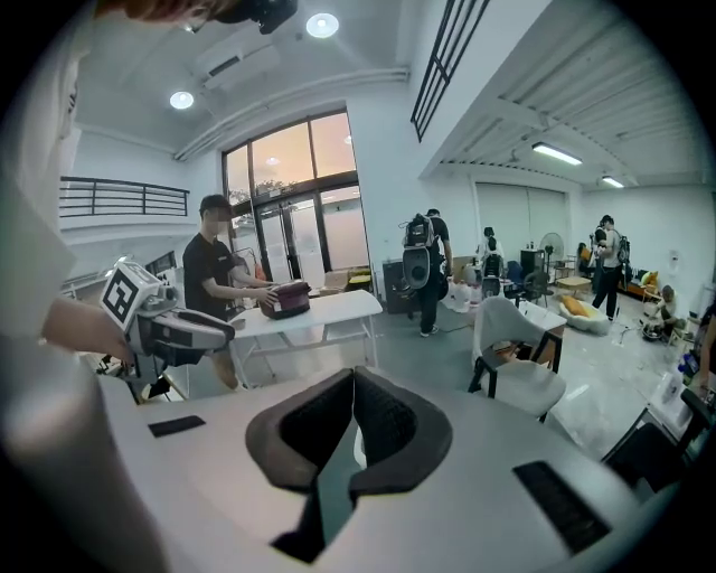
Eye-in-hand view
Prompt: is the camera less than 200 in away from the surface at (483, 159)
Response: yes

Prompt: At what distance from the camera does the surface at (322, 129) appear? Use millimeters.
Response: 3050 mm

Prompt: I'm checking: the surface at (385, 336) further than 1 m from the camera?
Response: yes

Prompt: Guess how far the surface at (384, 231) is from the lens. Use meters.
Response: 3.174 m

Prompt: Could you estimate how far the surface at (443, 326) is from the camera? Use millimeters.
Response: 2077 mm

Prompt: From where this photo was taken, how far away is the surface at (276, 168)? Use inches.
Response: 132.4 in

